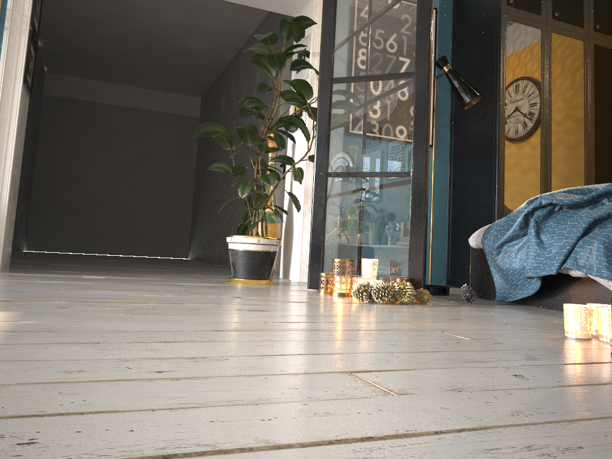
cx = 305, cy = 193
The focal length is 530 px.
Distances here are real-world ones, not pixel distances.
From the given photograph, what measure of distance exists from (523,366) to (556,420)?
0.39 metres

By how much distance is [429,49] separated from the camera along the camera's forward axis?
288cm

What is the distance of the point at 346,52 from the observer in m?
3.07

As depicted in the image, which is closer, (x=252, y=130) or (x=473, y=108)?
(x=252, y=130)

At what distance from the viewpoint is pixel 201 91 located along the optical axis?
9519mm

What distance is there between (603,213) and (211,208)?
6.40 meters

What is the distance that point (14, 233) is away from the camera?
716 centimetres

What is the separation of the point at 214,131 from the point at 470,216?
7.00ft

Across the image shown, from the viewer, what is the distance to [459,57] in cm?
457

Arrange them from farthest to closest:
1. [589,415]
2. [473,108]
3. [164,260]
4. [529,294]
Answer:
1. [164,260]
2. [473,108]
3. [529,294]
4. [589,415]

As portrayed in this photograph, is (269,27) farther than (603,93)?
Yes

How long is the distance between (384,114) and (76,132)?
24.7 ft

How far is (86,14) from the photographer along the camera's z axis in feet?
21.5

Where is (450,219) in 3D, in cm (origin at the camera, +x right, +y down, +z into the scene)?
(123, 22, 447)

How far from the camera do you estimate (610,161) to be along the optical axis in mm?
4472

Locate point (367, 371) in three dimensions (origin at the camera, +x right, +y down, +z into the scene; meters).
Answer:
(0.11, 0.32, 0.95)

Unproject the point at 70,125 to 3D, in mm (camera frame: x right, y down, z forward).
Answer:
(-4013, -1160, 9000)

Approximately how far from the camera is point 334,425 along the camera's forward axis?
634 millimetres

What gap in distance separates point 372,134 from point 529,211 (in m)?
0.91

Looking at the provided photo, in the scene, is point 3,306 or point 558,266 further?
point 558,266

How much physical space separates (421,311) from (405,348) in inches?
37.7

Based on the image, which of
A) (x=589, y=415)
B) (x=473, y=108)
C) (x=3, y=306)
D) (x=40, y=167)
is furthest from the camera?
(x=40, y=167)

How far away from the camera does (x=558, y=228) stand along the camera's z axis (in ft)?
8.22
